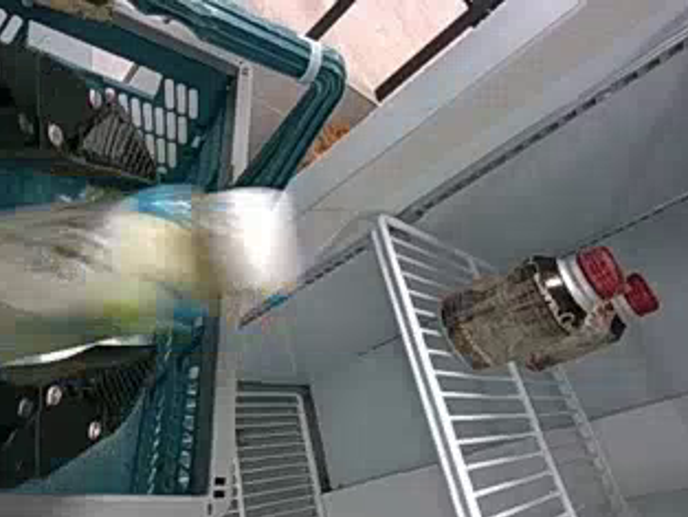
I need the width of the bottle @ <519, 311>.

6 cm

